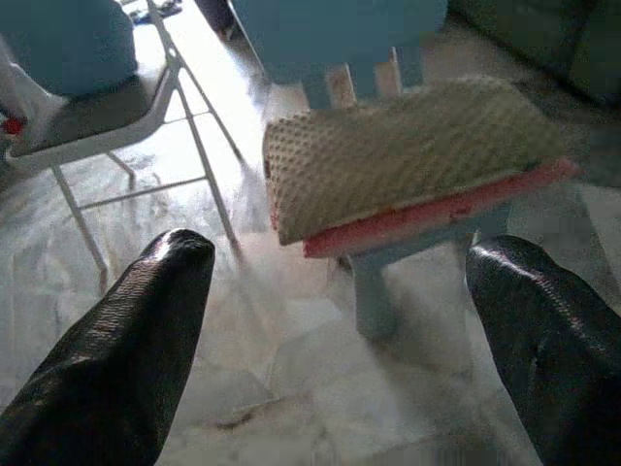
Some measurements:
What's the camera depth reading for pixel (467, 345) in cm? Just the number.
79.5
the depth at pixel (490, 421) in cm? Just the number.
71.1
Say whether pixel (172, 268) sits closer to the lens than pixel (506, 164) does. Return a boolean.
True
